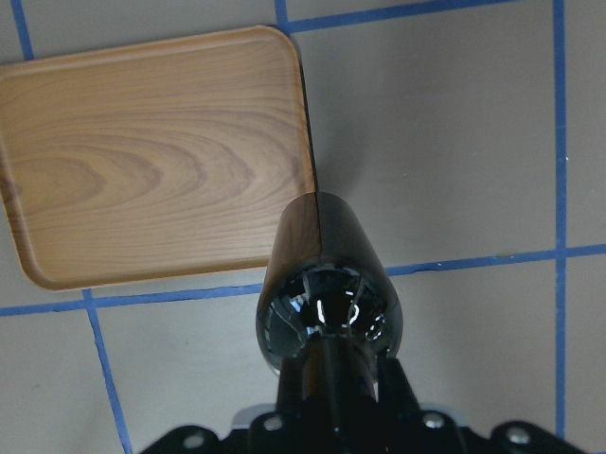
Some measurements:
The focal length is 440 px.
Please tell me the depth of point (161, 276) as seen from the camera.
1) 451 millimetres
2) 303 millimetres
1) 451 millimetres
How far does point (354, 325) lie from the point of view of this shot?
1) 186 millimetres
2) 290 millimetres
1) 186 millimetres
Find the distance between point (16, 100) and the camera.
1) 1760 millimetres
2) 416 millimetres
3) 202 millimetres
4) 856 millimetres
2) 416 millimetres
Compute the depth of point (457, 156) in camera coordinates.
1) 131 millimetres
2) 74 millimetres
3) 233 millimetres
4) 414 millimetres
4) 414 millimetres
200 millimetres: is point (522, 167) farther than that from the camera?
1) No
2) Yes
2) Yes
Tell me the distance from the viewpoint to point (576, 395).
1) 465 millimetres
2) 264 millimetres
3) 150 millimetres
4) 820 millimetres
1) 465 millimetres
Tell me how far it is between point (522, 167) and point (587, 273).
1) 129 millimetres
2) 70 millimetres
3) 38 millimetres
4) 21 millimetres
1) 129 millimetres
